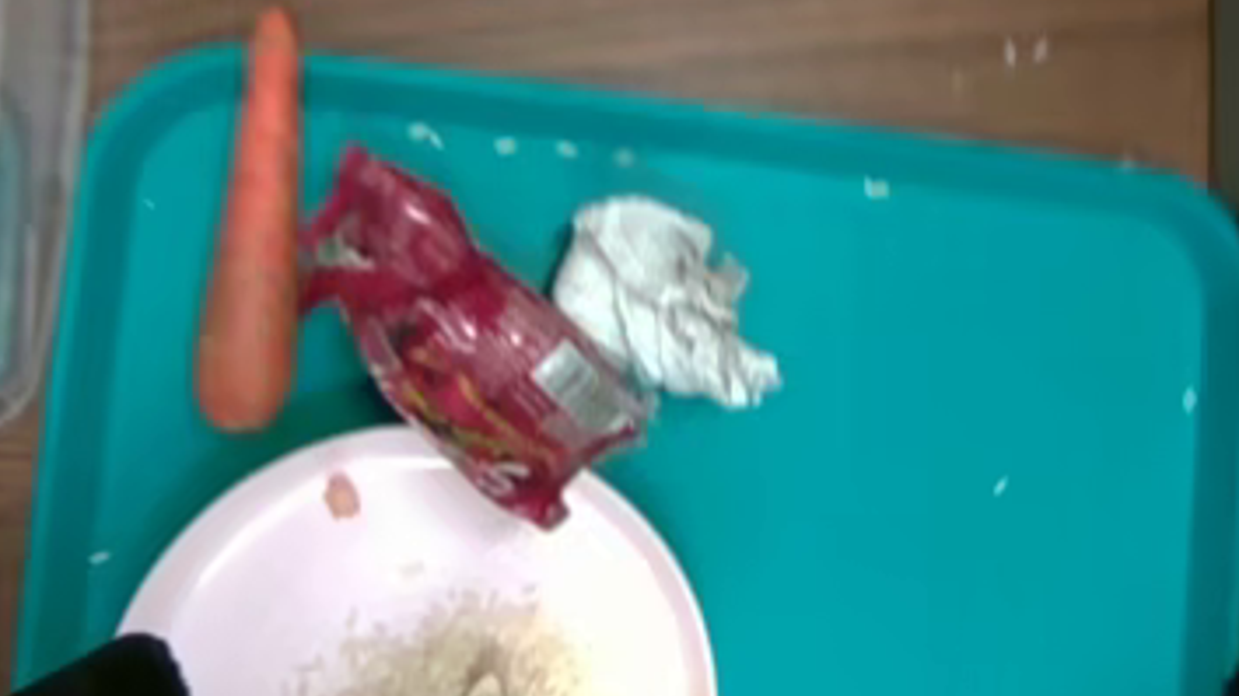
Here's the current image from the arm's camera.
Q: Length of the red wrapper located at (x=488, y=368) (longest side)?
Options: 6.1 cm | 21.6 cm | 11.5 cm | 3.3 cm
A: 11.5 cm
Q: From this photo, how wide is the white tissue located at (x=645, y=292)?
Options: 1.3 cm | 4.2 cm | 7.6 cm | 2.3 cm
A: 4.2 cm
Q: wondering how long the white tissue located at (x=645, y=292) is
Options: 5.2 cm | 8.1 cm
A: 8.1 cm
Q: how far away is the plate located at (x=288, y=578) from the camera in this shot
Options: 17.0 cm | 24.6 cm | 11.8 cm | 35.5 cm
A: 35.5 cm
